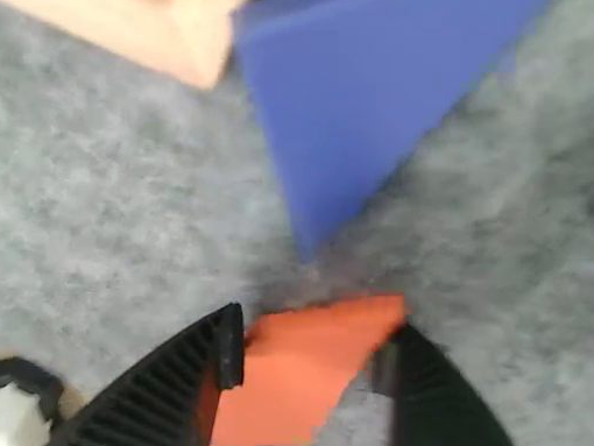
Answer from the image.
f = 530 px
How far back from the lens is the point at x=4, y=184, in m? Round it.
0.11 metres, roughly.
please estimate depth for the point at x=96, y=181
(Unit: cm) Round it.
About 10 centimetres from the camera.
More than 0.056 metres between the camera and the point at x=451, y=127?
Yep.
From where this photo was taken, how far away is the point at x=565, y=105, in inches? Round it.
Its depth is about 3 inches.
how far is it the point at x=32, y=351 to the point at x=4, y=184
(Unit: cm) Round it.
Somewhere around 6 centimetres.
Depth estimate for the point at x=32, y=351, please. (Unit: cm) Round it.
14 centimetres.
